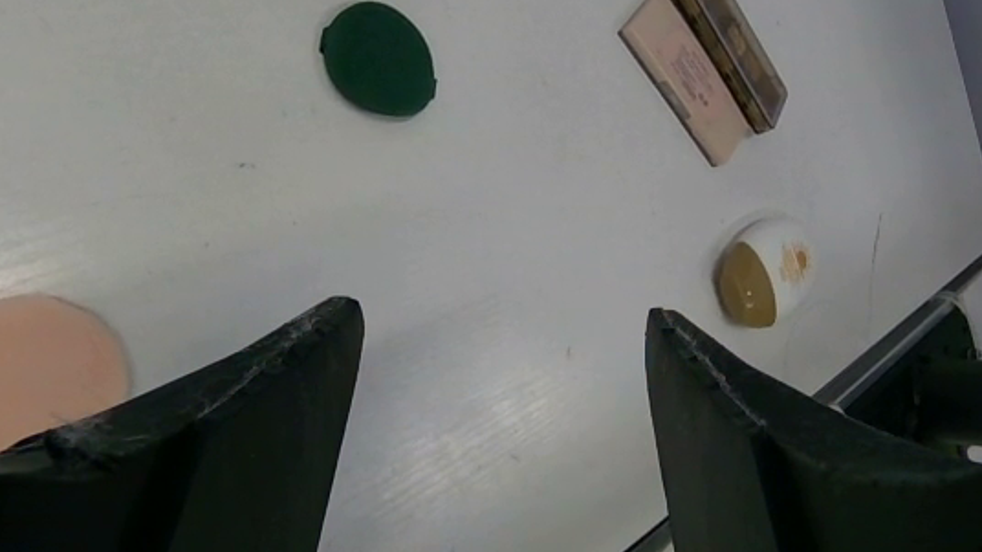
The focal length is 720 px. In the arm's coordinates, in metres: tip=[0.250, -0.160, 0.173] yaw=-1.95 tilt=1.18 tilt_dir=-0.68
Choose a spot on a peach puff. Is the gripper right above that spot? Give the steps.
Peach puff: at (24, 364)
Going straight down, the gripper lands at: (266, 347)
Gap right in the picture ≈ -0.077 m
Gap up in the picture ≈ -0.009 m
Picture right, in the arm's axes = (cos(yaw), sin(yaw)) = (cos(-1.95), sin(-1.95)) = (-0.370, -0.929)
Picture up, in the arm's axes = (-sin(yaw), cos(yaw)) = (0.929, -0.370)
Move = gap right · picture right + gap up · picture up = -0.077 · (-0.370, -0.929) + (-0.009) · (0.929, -0.370) = (0.020, 0.075) m
Target = tip + move = (0.250, -0.160) + (0.020, 0.075) = (0.270, -0.085) m
Distance to move = √(0.020² + 0.075²) = 0.078 m
Lined up (within 0.02 m)? 0.078 ≥ 0.02, so no
